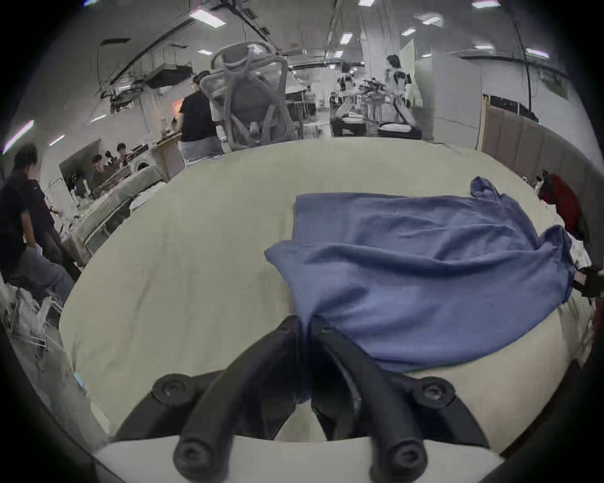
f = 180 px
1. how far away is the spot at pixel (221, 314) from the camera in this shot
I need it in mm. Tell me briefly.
The depth of the spot at pixel (221, 314) is 196 millimeters.
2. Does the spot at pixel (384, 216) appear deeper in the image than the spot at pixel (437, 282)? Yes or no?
Yes
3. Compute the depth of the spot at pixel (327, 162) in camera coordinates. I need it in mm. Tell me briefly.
From the viewpoint of this photo, the spot at pixel (327, 162) is 534 millimeters away.
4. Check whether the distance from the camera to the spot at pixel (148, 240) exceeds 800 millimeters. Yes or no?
No
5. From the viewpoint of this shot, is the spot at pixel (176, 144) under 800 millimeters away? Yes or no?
No
